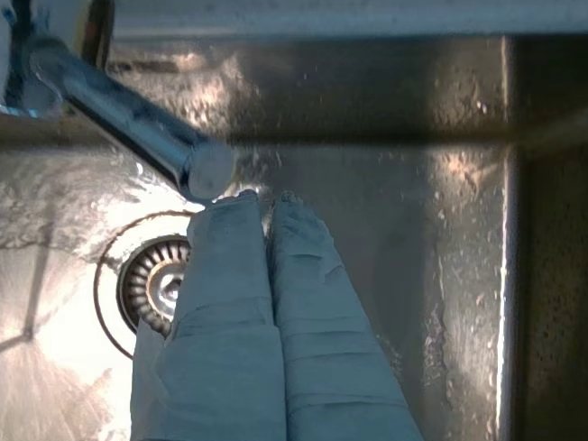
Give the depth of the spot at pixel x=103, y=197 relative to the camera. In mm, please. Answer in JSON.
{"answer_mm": 403}
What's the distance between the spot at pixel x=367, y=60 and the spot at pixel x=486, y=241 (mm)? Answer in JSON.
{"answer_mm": 217}
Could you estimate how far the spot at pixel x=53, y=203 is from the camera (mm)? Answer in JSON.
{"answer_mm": 399}
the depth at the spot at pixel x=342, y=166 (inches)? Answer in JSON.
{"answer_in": 16.5}
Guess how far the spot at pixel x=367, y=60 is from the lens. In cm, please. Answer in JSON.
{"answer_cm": 25.1}
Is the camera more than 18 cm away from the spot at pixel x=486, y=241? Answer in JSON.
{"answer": true}
